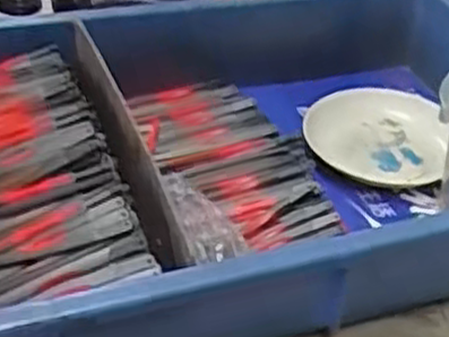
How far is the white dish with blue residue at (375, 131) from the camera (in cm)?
63.4
